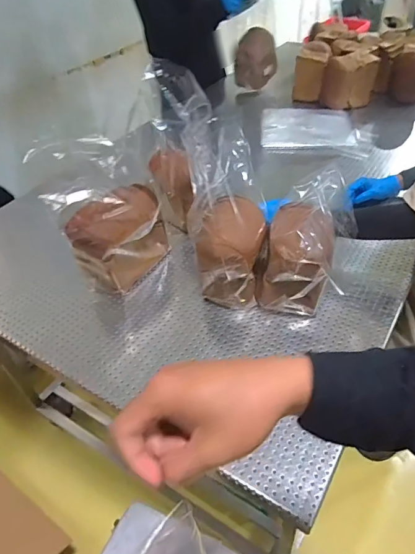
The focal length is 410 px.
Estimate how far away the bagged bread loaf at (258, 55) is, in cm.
167.4
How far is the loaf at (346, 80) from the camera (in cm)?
158.4
